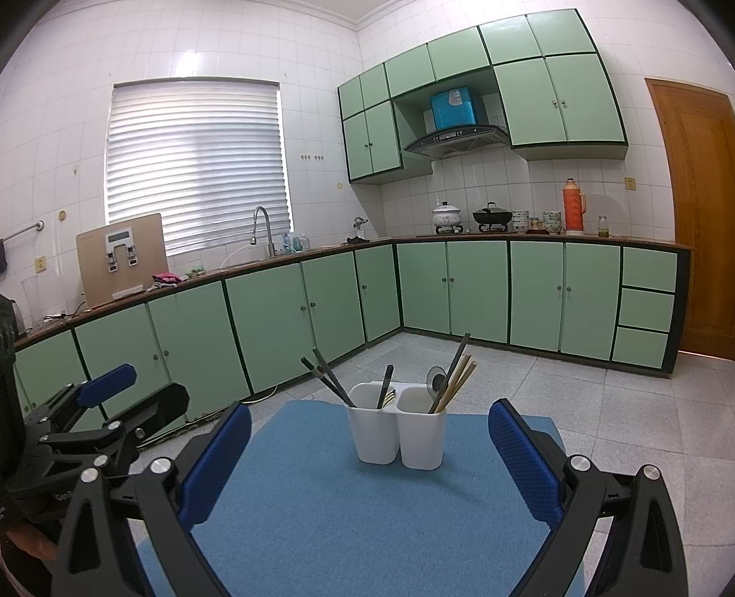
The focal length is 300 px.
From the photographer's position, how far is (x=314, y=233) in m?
2.437

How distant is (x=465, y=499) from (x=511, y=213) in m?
2.004

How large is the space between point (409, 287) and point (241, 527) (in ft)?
7.104

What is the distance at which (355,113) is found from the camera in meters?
2.364

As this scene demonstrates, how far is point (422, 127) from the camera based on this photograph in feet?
7.744

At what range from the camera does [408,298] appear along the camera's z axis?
94.54 inches

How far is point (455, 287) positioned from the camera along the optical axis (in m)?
2.059

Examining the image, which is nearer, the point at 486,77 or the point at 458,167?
the point at 486,77

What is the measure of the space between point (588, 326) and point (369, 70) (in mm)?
2681

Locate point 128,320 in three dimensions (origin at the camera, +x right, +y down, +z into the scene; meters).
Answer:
(-1.153, 0.080, 1.070)

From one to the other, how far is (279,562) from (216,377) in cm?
137.5

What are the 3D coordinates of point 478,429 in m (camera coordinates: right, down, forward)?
(0.207, 0.241, 0.482)

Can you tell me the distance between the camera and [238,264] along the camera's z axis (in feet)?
6.483

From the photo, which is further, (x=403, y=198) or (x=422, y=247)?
(x=403, y=198)

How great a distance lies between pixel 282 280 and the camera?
1669 millimetres

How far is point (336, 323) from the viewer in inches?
78.00

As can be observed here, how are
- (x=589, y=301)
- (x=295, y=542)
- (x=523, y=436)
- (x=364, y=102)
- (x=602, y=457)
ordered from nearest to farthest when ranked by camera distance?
(x=523, y=436) → (x=295, y=542) → (x=602, y=457) → (x=589, y=301) → (x=364, y=102)

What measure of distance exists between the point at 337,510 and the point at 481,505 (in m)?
0.208

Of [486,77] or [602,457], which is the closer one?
[602,457]

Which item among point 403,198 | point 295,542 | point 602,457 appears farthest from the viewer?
point 403,198

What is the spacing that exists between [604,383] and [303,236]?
237.5 cm

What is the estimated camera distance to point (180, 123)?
4.944 ft

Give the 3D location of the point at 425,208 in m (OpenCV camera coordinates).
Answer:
(0.545, -0.856, 2.675)
